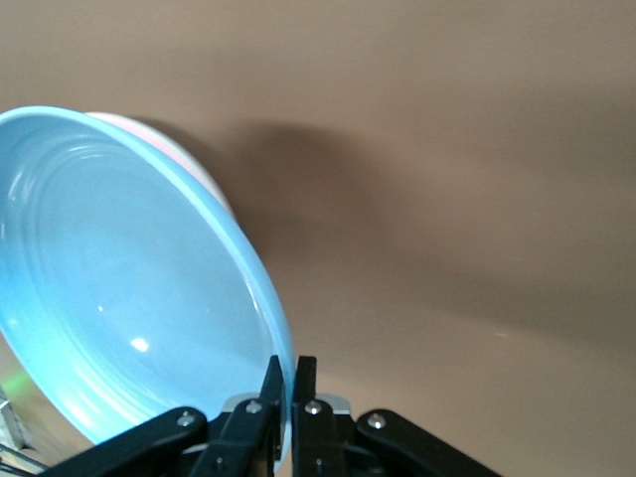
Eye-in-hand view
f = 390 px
[request] I need to know: is the blue plate at (130,298) nearer the camera than pixel (454,341) is? Return JSON.
[reply] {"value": true}
[request] I need to know: is pixel (543,172) nearer the camera than pixel (306,244) is? Return JSON.
[reply] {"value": true}
[request] I need to know: is pixel (425,185) nearer the camera than pixel (49,71) is? Return JSON.
[reply] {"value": true}
[request] I need to know: is pixel (443,153) nearer the camera than pixel (43,28) is? Return JSON.
[reply] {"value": true}
[request] How far from pixel (443,153) is the blue plate at (130,298) in centimeters? Return JSON.
[reply] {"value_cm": 18.0}
[request] how far pixel (543,172) from pixel (49,71)
[centimeters] Return JSON.
[reply] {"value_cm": 34.1}
